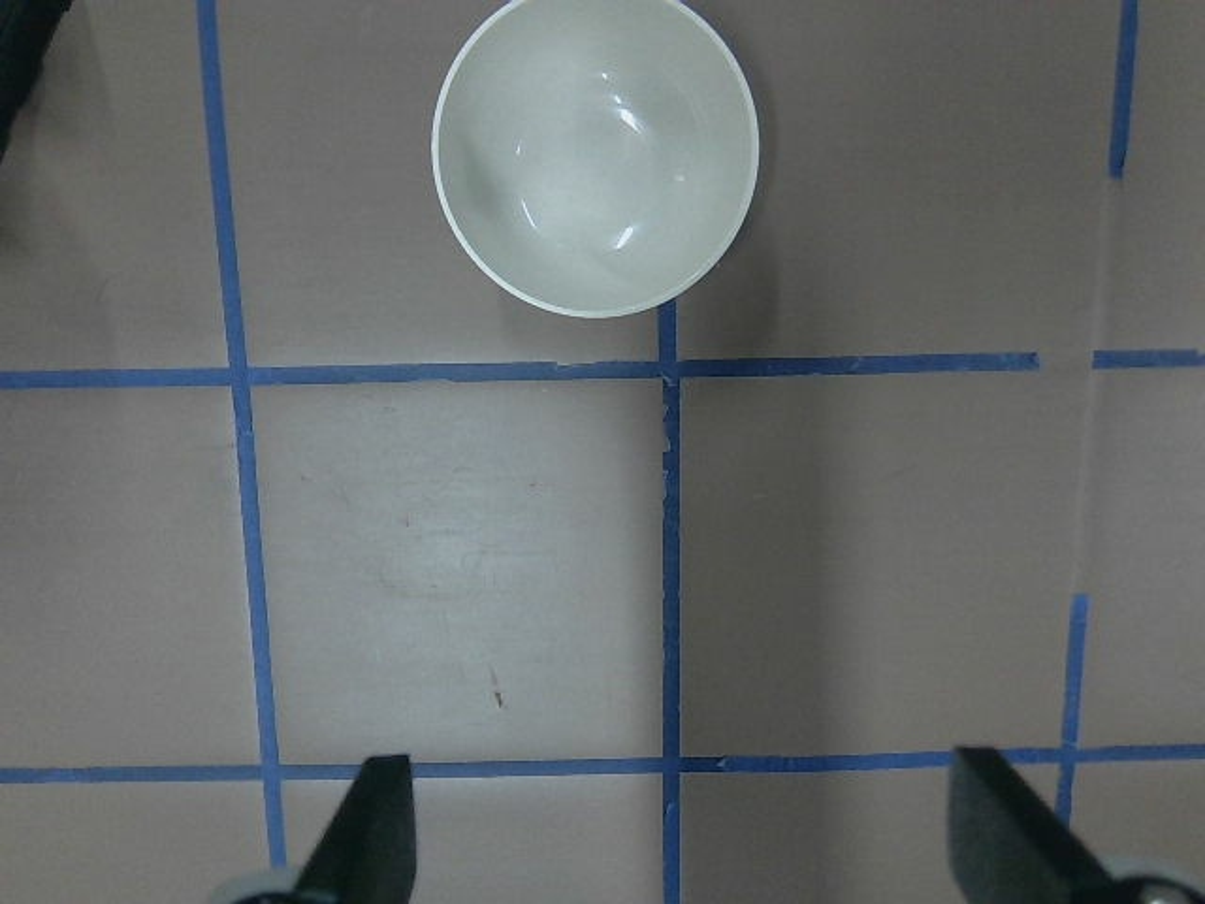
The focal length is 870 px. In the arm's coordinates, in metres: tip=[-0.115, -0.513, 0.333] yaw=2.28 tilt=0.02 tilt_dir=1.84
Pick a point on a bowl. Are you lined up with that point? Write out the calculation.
Bowl: at (595, 130)
Going straight down, the gripper lands at: (621, 483)
Error right in the picture ≈ -0.010 m
Error up in the picture ≈ 0.192 m
Picture right, in the arm's axes = (cos(yaw), sin(yaw)) = (cos(2.28), sin(2.28)) = (-0.651, 0.759)
Picture up, in the arm's axes = (-sin(yaw), cos(yaw)) = (-0.759, -0.651)
Move = error right * picture right + error up * picture up = -0.010 * (-0.651, 0.759) + 0.192 * (-0.759, -0.651) = (-0.139, -0.133) m
New position = tip + move = (-0.115, -0.513) + (-0.139, -0.133) = (-0.254, -0.646) m
Distance to move = sqrt((-0.139)^2 + (-0.133)^2) = 0.192 m
Lined up (within 0.02 m)? 0.192 >= 0.02, so no
